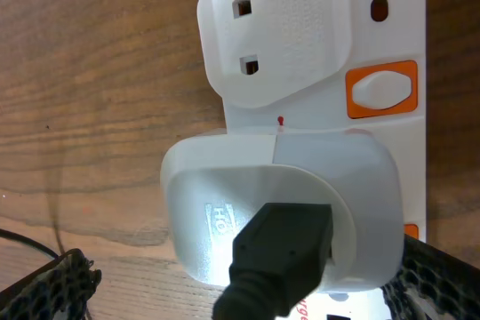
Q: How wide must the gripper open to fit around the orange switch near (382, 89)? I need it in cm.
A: I'd put it at 2.0 cm.
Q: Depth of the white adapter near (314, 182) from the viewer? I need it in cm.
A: The camera is 6.8 cm from the white adapter near (314, 182).
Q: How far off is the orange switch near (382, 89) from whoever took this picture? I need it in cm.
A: 8.7 cm, roughly.
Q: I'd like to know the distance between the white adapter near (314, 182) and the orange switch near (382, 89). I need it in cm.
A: My estimate is 4.2 cm.
